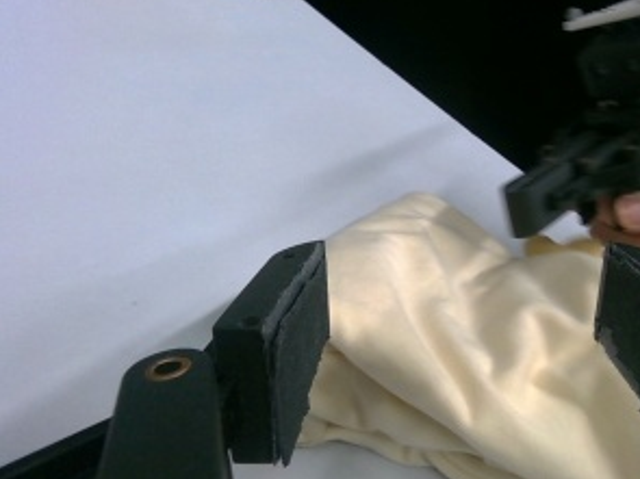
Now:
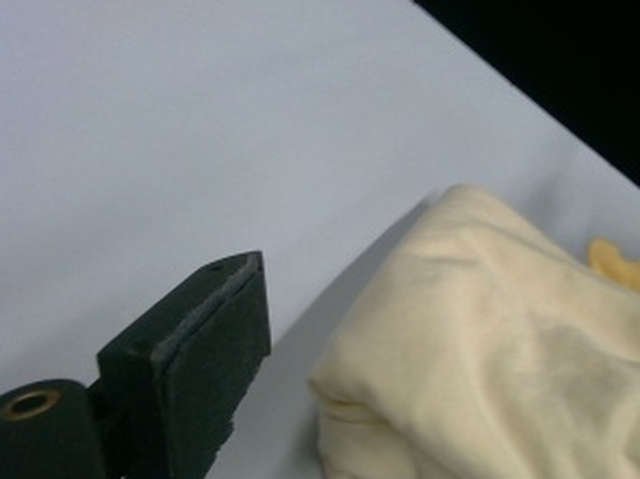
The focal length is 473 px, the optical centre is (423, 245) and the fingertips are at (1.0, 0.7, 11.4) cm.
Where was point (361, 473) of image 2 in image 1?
[317, 412]
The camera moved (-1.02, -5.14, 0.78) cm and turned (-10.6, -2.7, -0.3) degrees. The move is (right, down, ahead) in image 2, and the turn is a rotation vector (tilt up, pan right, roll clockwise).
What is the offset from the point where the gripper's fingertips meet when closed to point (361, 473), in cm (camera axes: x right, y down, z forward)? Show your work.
In image 1: (317, 412)
Lens distortion: small
Corrected for the turn = (317, 412) rotated by (10.6, 2.7, 0.3) degrees = (344, 317)
Shift in y = 317 - 473 = -156 px
Pixels from centre = 317 - 245 = 72 px
Depth = (focal length × move down - pixels from centre × move ahead) / shift = (473 × (-5.14) - 72 × 0.78) / (-156) = (-2431.22 - 56.16) / (-156) = -2487.38 / (-156) = 15.9 cm
Right of the camera = (x - centre x) × depth / focal length = (361 - 423) × 15.9 / 473 = -2.1 cm
Down from the camera = (y - centre y) × depth / focal length = (473 - 245) × 15.9 / 473 = 7.7 cm
Offset = (right, down, depth) - fingertips = (-2.1, 7.7, 15.9) - (1.0, 0.7, 11.4) = (-3.1, 7.0, 4.5) cm
Between the fingers? no
